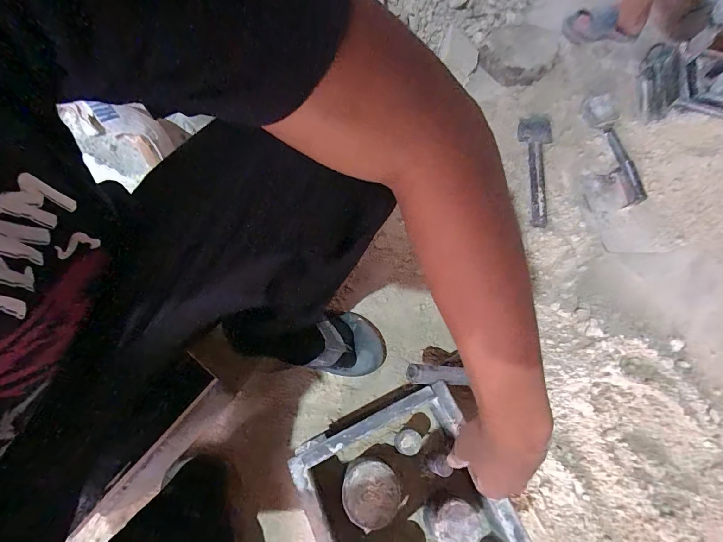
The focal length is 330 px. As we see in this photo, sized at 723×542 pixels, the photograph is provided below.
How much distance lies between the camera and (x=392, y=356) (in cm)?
61.6

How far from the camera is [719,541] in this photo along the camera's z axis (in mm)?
540

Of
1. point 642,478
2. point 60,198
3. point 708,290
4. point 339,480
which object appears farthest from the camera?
point 708,290

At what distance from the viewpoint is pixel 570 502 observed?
0.531 m

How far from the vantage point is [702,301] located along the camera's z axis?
0.701 meters

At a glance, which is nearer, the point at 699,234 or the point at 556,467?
the point at 556,467

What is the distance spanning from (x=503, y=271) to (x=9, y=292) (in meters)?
0.282

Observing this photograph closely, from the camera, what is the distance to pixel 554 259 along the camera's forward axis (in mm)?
689

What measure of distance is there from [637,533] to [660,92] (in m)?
0.944

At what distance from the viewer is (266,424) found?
0.561 m

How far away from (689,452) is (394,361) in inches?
20.91

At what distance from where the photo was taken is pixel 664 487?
55.3 centimetres

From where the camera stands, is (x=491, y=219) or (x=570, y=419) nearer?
(x=491, y=219)

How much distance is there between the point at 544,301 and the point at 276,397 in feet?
1.742

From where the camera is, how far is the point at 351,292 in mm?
656

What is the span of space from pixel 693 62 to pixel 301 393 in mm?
1170

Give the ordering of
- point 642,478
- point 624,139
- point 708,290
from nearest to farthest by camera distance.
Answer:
point 642,478 → point 708,290 → point 624,139

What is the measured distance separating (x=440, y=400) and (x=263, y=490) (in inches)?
12.38

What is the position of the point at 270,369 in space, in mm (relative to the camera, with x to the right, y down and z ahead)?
(-158, 172, 584)

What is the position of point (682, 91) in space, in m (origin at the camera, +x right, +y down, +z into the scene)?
(0.738, -0.413, 0.767)

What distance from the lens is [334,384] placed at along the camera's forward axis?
0.585 metres

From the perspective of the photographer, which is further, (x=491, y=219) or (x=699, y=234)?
(x=699, y=234)

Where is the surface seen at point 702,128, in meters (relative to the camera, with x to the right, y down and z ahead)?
(0.781, -0.327, 0.766)
